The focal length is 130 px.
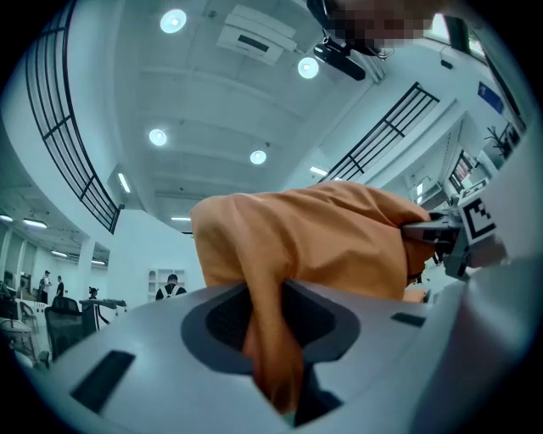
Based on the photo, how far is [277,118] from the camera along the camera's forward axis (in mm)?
4013

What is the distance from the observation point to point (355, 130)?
291.8cm

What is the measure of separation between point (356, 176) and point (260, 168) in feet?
14.209

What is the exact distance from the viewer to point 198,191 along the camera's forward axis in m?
6.220

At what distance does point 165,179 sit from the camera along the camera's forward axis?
16.190ft

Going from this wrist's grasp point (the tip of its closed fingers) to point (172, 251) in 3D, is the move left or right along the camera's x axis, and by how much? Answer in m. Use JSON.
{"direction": "left", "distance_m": 2.666}

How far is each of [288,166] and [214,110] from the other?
3.519 m

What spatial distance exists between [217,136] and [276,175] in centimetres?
306.5

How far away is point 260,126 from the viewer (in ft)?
13.790

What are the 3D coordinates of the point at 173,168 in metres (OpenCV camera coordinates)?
(-4.258, -2.122, 4.670)

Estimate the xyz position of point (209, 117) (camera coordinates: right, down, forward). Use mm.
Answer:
(-2055, -3344, 3441)

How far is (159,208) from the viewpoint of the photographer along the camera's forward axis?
6.089 meters

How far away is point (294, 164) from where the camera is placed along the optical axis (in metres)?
4.937

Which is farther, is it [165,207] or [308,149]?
[165,207]

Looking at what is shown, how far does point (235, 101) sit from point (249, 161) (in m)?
2.619

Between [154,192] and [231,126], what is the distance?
5244 mm

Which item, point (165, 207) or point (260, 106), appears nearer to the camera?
point (260, 106)

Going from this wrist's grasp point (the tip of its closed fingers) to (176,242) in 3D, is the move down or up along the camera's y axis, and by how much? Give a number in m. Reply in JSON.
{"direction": "down", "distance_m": 0.703}

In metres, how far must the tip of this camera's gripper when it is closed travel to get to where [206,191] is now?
7.352

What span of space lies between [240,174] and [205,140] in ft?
7.552

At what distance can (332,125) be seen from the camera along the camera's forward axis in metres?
3.418

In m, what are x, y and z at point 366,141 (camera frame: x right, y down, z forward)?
(2.516, -1.936, 2.581)

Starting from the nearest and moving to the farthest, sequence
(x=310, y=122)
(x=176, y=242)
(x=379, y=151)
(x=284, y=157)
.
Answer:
(x=379, y=151) < (x=176, y=242) < (x=310, y=122) < (x=284, y=157)

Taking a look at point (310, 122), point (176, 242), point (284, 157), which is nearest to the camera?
point (176, 242)

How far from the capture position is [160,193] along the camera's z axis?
216.46 inches

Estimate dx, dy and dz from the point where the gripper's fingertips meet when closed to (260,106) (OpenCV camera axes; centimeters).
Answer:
(-34.6, -376.4, 341.4)

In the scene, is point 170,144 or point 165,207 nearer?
point 170,144
